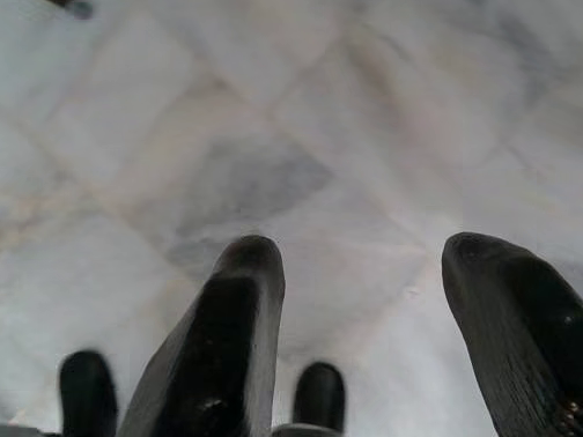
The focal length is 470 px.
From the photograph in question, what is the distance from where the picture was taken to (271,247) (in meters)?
0.094

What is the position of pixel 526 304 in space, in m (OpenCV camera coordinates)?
(0.034, 0.012, 0.065)

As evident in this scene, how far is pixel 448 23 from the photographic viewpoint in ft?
2.479

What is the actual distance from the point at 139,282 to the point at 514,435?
664mm

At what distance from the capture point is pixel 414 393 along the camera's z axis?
625 mm

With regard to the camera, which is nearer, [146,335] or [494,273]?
[494,273]

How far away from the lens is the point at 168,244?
68.6 cm

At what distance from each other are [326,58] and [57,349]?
58.3 centimetres

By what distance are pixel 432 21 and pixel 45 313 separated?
2.442 ft

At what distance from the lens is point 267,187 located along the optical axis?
26.86 inches

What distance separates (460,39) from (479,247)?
0.763 m

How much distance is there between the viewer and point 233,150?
69.7cm

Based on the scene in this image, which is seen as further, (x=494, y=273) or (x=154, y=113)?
(x=154, y=113)

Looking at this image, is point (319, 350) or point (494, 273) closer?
point (494, 273)

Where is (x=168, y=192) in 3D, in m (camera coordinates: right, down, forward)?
(-0.180, -0.038, 0.697)

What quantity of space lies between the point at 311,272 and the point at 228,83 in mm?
319

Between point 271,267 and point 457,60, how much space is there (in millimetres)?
743

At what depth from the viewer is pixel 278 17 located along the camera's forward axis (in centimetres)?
76.4

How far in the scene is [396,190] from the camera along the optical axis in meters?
0.663

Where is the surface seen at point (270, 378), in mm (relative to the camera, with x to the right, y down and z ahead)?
(-3, 25, 73)

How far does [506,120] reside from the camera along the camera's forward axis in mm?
701
